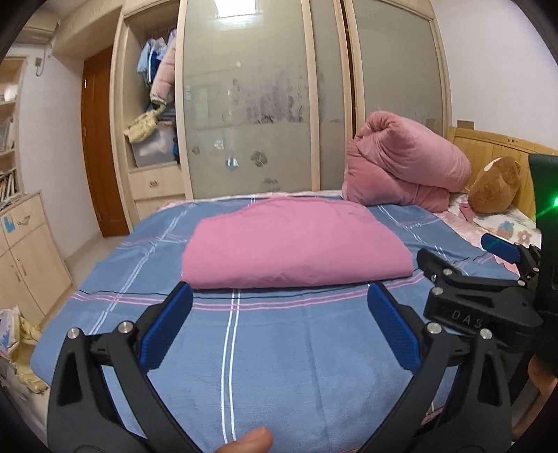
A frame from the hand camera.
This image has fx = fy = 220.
Q: Depth to the point at (428,196), please. (in centimetres) Just the number.
A: 87.2
Q: Range to the point at (195,147) in centimetres? Just the number.
A: 113.6
Q: how much further is the point at (366,72) than the point at (125,254) from the cam
(in centimetres) Just the number.
A: 40.9
Q: What distance separates the point at (346,98) from the camera in centimetres? Just the number.
A: 111.7
Q: Distance of the point at (383,259) from camera < 21 cm? Write 1 for yes and 0 for no.
A: 0
Q: how far away is the point at (257,226) from the camera in this shot
(in centimetres) Just the number.
A: 56.4
Q: How far is it from the point at (428,196) over to the point at (383,259) in centimetres? Just the number.
A: 66.8
